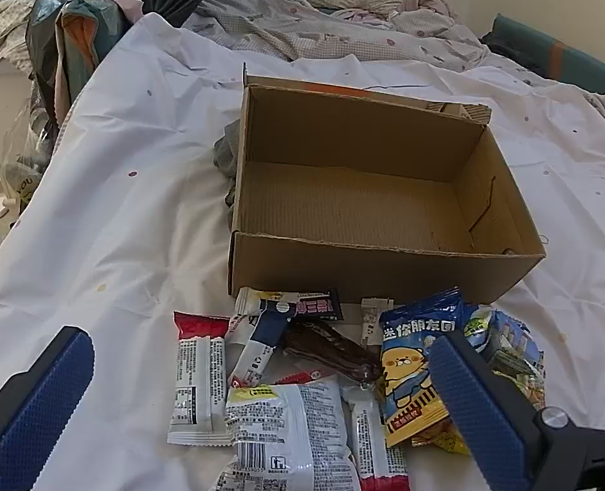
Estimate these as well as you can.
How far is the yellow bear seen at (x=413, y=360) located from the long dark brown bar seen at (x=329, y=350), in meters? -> 0.064 meters
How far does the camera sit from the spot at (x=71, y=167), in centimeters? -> 39.1 centimeters
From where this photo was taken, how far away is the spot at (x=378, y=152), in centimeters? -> 44.4 centimeters
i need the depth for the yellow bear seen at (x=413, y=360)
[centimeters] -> 27.2 centimeters
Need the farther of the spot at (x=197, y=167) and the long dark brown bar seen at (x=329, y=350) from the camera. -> the spot at (x=197, y=167)
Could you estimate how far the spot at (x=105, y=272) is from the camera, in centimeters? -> 33.9 centimeters
